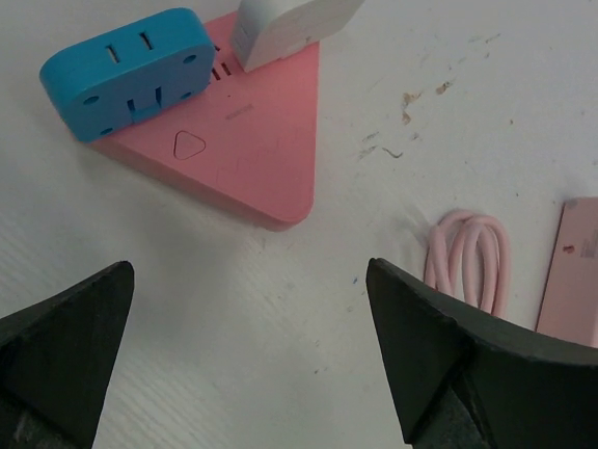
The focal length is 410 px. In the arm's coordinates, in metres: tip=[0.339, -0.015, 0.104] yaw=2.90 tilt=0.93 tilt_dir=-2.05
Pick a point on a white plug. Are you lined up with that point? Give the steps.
White plug: pixel (302, 2)
Going straight down, the gripper lands at: (207, 252)
Error right in the picture ≈ 0.020 m
Error up in the picture ≈ 0.105 m
Picture right, in the arm's axes = (cos(yaw), sin(yaw)) = (cos(2.90), sin(2.90)) = (-0.971, 0.239)
Picture up, in the arm's axes = (-sin(yaw), cos(yaw)) = (-0.239, -0.971)
Move = error right × picture right + error up × picture up = 0.020 × (-0.971, 0.239) + 0.105 × (-0.239, -0.971) = (-0.045, -0.097) m
New position = tip + move = (0.339, -0.015) + (-0.045, -0.097) = (0.294, -0.112) m
Length of the move = √((-0.045)² + (-0.097)²) = 0.107 m
Lined up (within 0.02 m)? 0.107 ≥ 0.02, so no
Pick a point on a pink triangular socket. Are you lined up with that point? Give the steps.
Pink triangular socket: pixel (245, 148)
Going straight down, the gripper lands at: (207, 252)
Error right in the picture ≈ 0.011 m
Error up in the picture ≈ 0.054 m
Picture right, in the arm's axes = (cos(yaw), sin(yaw)) = (cos(2.90), sin(2.90)) = (-0.971, 0.239)
Picture up, in the arm's axes = (-sin(yaw), cos(yaw)) = (-0.239, -0.971)
Move = error right × picture right + error up × picture up = 0.011 × (-0.971, 0.239) + 0.054 × (-0.239, -0.971) = (-0.024, -0.050) m
New position = tip + move = (0.339, -0.015) + (-0.024, -0.050) = (0.315, -0.065) m
Length of the move = √((-0.024)² + (-0.050)²) = 0.055 m
Lined up (within 0.02 m)? 0.055 ≥ 0.02, so no
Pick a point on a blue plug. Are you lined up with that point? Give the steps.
Blue plug: pixel (131, 70)
Going straight down, the gripper lands at: (207, 252)
Error right in the picture ≈ -0.043 m
Error up in the picture ≈ 0.070 m
Picture right, in the arm's axes = (cos(yaw), sin(yaw)) = (cos(2.90), sin(2.90)) = (-0.971, 0.239)
Picture up, in the arm's axes = (-sin(yaw), cos(yaw)) = (-0.239, -0.971)
Move = error right × picture right + error up × picture up = -0.043 × (-0.971, 0.239) + 0.070 × (-0.239, -0.971) = (0.025, -0.078) m
New position = tip + move = (0.339, -0.015) + (0.025, -0.078) = (0.364, -0.093) m
Length of the move = √(0.025² + (-0.078)²) = 0.082 m
Lined up (within 0.02 m)? 0.082 ≥ 0.02, so no
